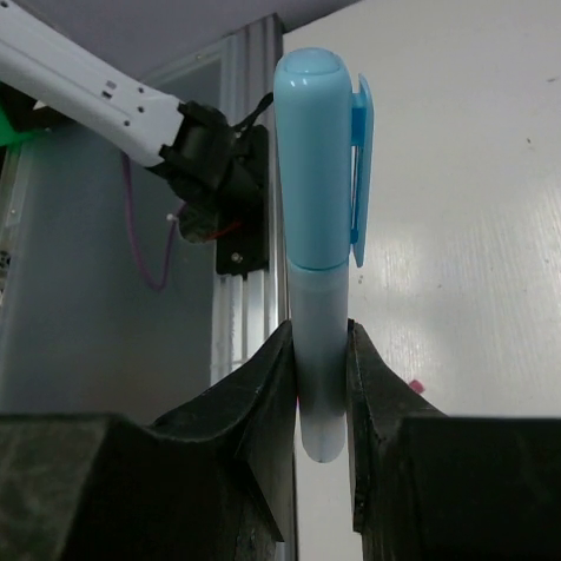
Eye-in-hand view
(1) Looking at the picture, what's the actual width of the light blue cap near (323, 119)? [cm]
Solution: 1.8cm.
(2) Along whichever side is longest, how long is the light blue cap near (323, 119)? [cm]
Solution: 4.2cm.
